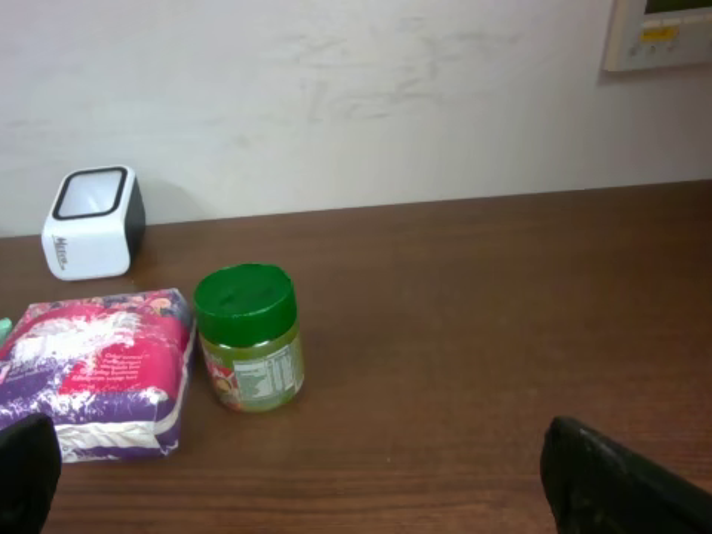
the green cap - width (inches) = 2.5
